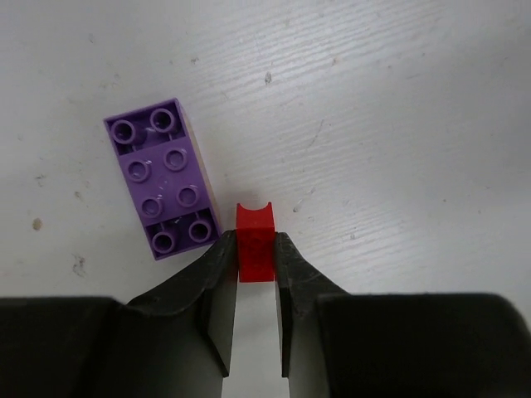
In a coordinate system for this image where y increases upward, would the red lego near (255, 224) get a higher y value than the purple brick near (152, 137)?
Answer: no
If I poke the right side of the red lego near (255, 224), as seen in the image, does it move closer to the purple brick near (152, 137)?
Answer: yes
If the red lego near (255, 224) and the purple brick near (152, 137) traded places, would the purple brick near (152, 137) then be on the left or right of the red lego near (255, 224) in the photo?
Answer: right
